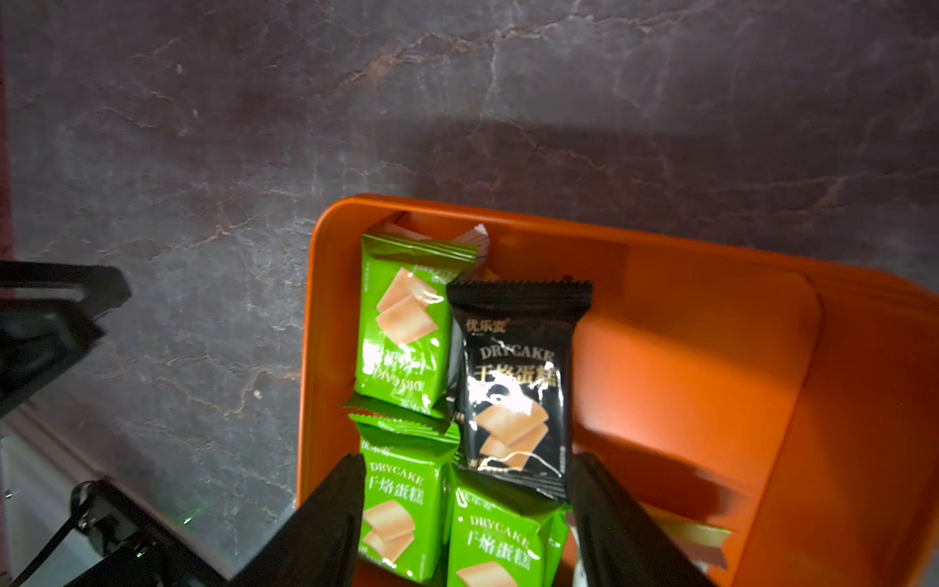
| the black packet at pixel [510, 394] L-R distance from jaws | right: 1.8 cm |
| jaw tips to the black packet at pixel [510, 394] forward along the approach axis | 3.7 cm |
